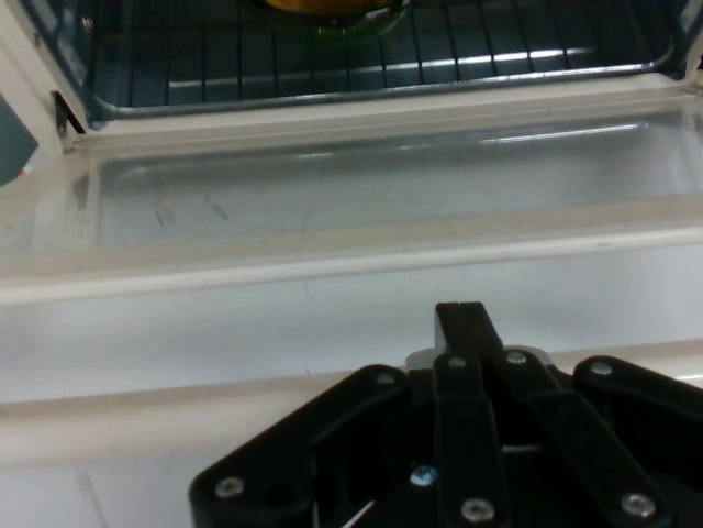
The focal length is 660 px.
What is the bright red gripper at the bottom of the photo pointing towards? The gripper is black, not red; it points towards the open door and rack
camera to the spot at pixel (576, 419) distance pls 0.117m
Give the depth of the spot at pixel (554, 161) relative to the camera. 0.428m
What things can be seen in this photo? A black gripper, an open white door, a wire rack, and an orange and green item
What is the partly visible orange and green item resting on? The wire rack
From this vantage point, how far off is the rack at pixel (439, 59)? 0.440m
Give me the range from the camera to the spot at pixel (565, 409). 0.120m
